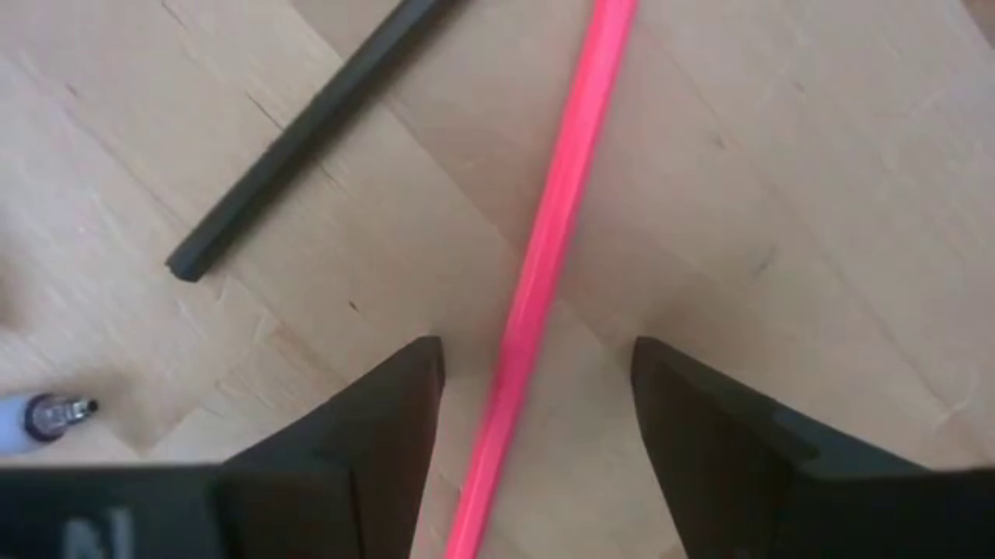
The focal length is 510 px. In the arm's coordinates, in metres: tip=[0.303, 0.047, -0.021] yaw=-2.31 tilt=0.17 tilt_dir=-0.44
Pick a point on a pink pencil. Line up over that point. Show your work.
Pink pencil: pixel (548, 256)
Spot straight below the gripper: (546, 363)
Offset right in the picture ~ -0.001 m
Offset up in the picture ~ 0.025 m
Picture right, in the arm's axes = (cos(yaw), sin(yaw)) = (cos(-2.31), sin(-2.31)) = (-0.674, -0.739)
Picture up, in the arm's axes = (-sin(yaw), cos(yaw)) = (0.739, -0.674)
Move = offset right * picture right + offset up * picture up = -0.001 * (-0.674, -0.739) + 0.025 * (0.739, -0.674) = (0.019, -0.016) m
Target = tip + move = (0.303, 0.047) + (0.019, -0.016) = (0.322, 0.031) m
Distance to move = sqrt(0.019**2 + (-0.016)**2) = 0.025 m
Already lined up (within 0.02 m)? 0.025 >= 0.02, so no
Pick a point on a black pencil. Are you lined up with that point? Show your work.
Black pencil: pixel (297, 131)
Spot straight below the gripper: (546, 363)
Offset right in the picture ~ -0.045 m
Offset up in the picture ~ 0.047 m
Picture right, in the arm's axes = (cos(yaw), sin(yaw)) = (cos(-2.31), sin(-2.31)) = (-0.674, -0.739)
Picture up, in the arm's axes = (-sin(yaw), cos(yaw)) = (0.739, -0.674)
Move = offset right * picture right + offset up * picture up = -0.045 * (-0.674, -0.739) + 0.047 * (0.739, -0.674) = (0.065, 0.002) m
Target = tip + move = (0.303, 0.047) + (0.065, 0.002) = (0.368, 0.049) m
Distance to move = sqrt(0.065**2 + 0.002**2) = 0.065 m
Lined up (within 0.02 m)? 0.065 >= 0.02, so no
